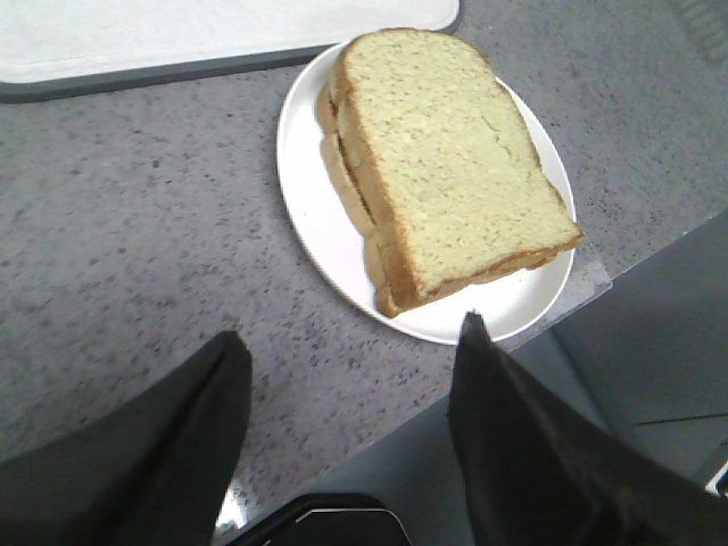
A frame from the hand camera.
nearer the camera? pixel (34, 350) or pixel (299, 130)
[A] pixel (34, 350)
[B] pixel (299, 130)
Answer: A
I'd like the distance from the camera to pixel (296, 476).
[A] 51 cm
[B] 23 cm
Answer: B
what is distance of pixel (269, 211) to the camera
[A] 27 cm
[B] 219 cm
[C] 55 cm
[D] 110 cm
Answer: A
Which sits in front relative to the camera, pixel (614, 19) or pixel (135, 494)?
[A] pixel (135, 494)
[B] pixel (614, 19)
Answer: A
i need the depth for pixel (403, 191)
[A] 27 cm
[B] 55 cm
[C] 114 cm
Answer: A
